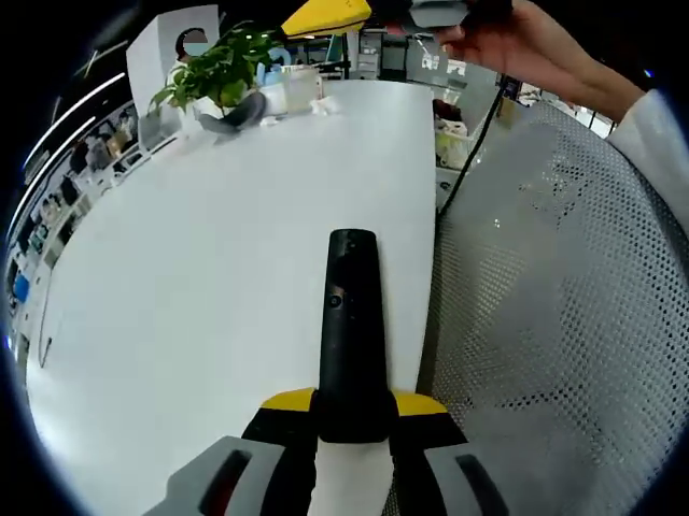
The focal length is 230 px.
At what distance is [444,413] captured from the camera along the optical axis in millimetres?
76

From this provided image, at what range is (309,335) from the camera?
0.144 meters

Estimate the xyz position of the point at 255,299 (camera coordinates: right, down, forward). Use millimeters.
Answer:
(-76, 17, 160)

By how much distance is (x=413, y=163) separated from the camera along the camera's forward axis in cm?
27.5

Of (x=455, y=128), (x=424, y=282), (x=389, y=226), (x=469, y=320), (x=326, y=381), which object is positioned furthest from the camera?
(x=455, y=128)

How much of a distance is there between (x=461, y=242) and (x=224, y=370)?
208 millimetres

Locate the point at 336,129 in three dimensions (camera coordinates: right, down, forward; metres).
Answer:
(-0.038, -0.276, 0.360)

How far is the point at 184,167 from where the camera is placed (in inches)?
13.20

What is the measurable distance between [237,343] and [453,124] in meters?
1.131

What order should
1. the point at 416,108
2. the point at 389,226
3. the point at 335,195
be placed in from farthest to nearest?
the point at 416,108, the point at 335,195, the point at 389,226

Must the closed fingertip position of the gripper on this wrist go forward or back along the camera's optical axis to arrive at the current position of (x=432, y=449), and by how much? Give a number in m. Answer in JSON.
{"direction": "back", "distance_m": 0.072}

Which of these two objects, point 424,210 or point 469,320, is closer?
point 469,320

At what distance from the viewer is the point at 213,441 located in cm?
9.7

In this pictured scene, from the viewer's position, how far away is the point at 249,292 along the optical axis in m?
0.163

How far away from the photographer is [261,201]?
231mm

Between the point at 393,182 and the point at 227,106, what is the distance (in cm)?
53.4

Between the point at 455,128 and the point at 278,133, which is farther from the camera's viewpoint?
the point at 455,128

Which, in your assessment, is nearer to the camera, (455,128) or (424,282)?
(424,282)

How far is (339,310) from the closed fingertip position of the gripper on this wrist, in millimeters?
32

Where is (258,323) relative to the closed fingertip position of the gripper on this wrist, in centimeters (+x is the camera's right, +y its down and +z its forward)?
(-6.7, -1.7, 2.5)

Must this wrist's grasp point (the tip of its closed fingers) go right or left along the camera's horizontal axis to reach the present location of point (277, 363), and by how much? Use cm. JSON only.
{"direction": "left", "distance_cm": 4.9}

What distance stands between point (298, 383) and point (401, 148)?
0.334 metres

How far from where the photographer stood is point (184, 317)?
149 millimetres

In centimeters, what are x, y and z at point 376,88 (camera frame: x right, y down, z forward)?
(8.1, -77.7, 69.9)

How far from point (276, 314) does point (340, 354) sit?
0.206 feet

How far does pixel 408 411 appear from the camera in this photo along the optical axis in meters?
0.082

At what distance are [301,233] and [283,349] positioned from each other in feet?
0.345
